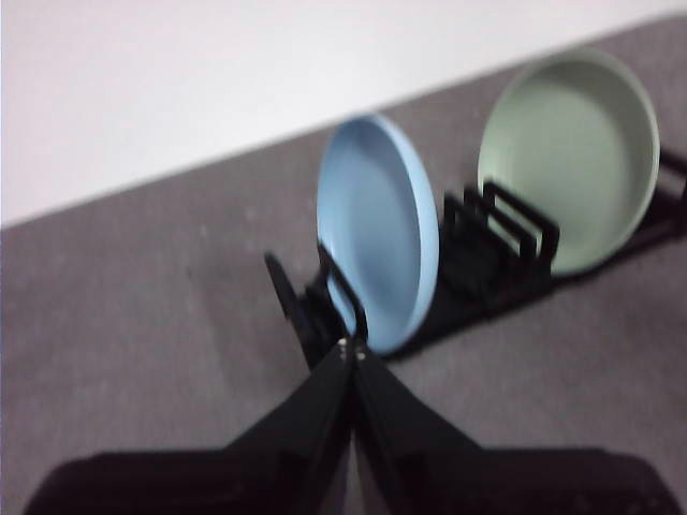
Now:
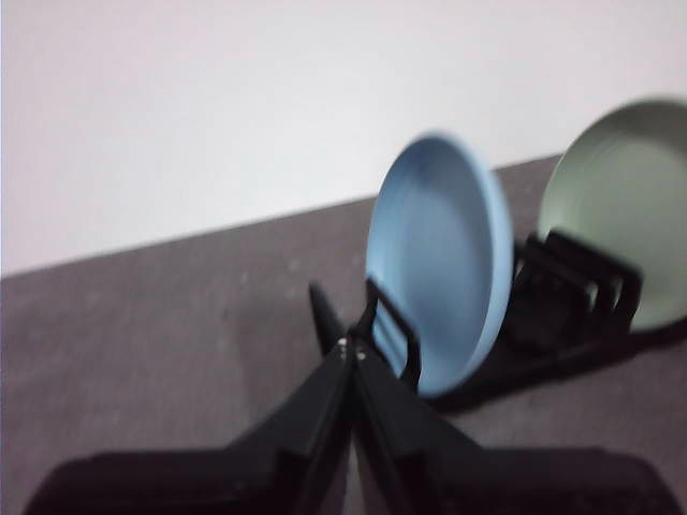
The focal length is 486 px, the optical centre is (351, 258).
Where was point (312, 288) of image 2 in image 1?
[268, 258]
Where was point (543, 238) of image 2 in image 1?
[480, 188]
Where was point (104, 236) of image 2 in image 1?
[56, 192]
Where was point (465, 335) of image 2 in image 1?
[403, 302]
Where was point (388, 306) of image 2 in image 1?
[337, 275]
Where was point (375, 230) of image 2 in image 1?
[321, 194]
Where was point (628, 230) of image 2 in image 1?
[554, 177]
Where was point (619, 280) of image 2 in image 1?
[539, 234]
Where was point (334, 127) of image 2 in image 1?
[277, 56]
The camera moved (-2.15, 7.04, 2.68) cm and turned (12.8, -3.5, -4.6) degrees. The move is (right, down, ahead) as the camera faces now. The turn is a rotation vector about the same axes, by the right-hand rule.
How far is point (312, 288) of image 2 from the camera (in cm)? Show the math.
Same point in image 1: (268, 258)
Lens distortion: small
Without the rotation = (268, 258) rotated by (-12.8, 3.5, 4.6) degrees = (293, 362)
Shift in y = 362 − 288 = 74 px
Pixels from centre = 362 − 258 = 104 px
Depth = (focal length × move down − pixels from centre × move ahead) / shift = (486 × 7.04 − 104 × 2.68) / 74 = (3421.44 − 278.72) / 74 = 3142.72 / 74 = 42.5 cm
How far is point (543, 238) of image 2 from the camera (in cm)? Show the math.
Same point in image 1: (480, 188)
Lens distortion: small
Without the rotation = (480, 188) rotated by (-12.8, 3.5, 4.6) degrees = (513, 309)
Shift in y = 309 − 238 = 71 px
Pixels from centre = 309 − 258 = 51 px
Depth = (focal length × move down − pixels from centre × move ahead) / shift = (486 × 7.04 − 51 × 2.68) / 71 = (3421.44 − 136.68) / 71 = 3284.76 / 71 = 46.3 cm
